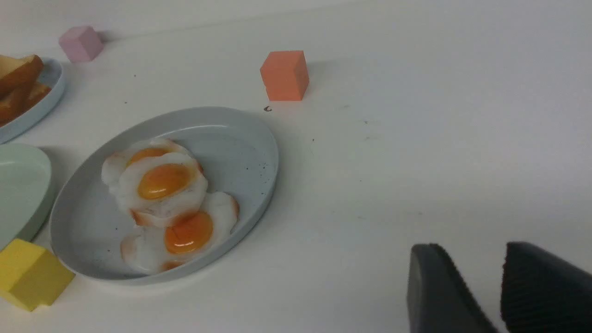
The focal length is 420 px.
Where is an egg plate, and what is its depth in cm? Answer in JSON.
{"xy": [240, 152], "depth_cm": 36.7}
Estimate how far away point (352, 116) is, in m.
0.377
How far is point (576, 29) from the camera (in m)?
0.399
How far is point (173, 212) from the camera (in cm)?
31.4
